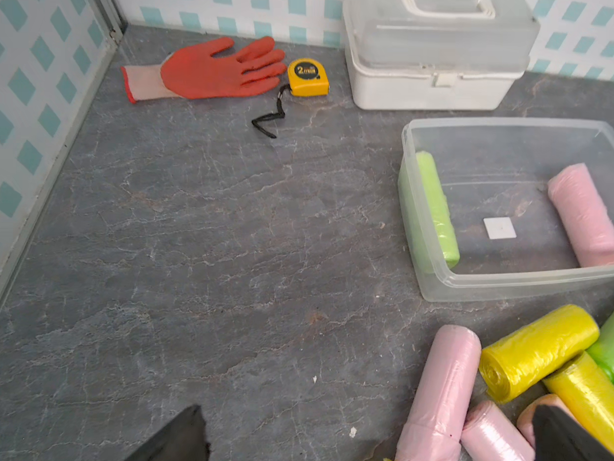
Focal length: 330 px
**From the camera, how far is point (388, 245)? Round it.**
40 cm

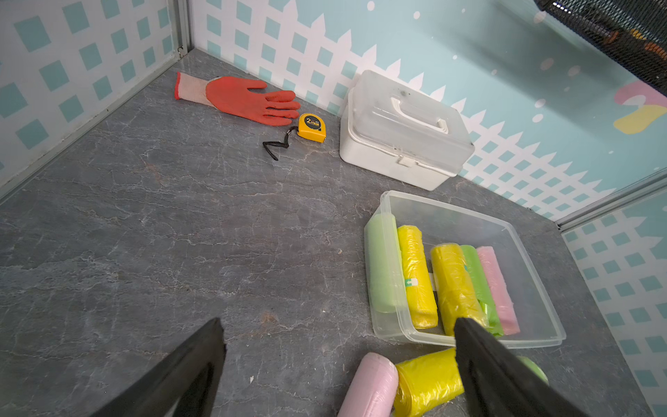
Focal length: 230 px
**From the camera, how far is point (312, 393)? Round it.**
27 cm

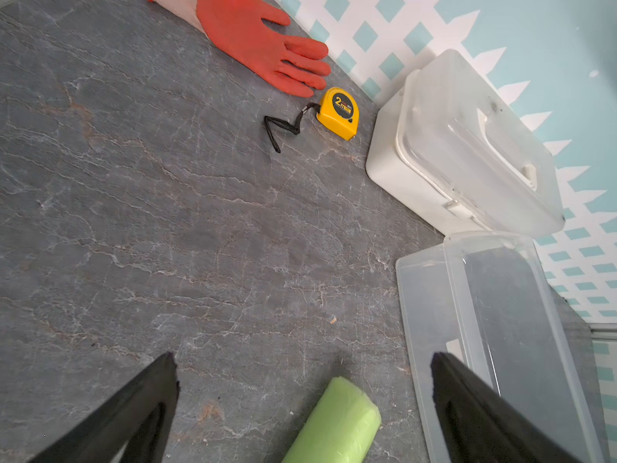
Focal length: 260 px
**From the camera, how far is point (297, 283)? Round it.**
28 cm

